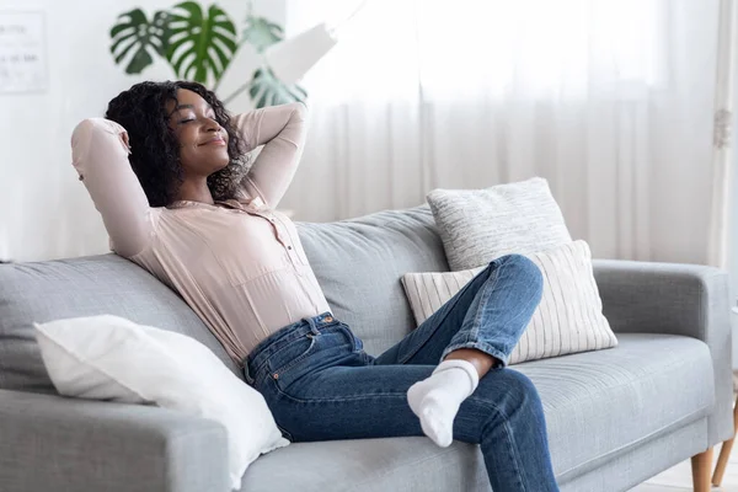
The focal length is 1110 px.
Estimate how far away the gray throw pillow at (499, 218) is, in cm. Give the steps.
Opposite edges: (439, 235), (559, 207)
Real size ≈ 33.0 cm
Apparent size = √((559 − 439)² + (235 − 207)²) = 123 px
Depth = focal length × real size / apparent size = 1110 × 33.0 / 123 = 297.8 cm
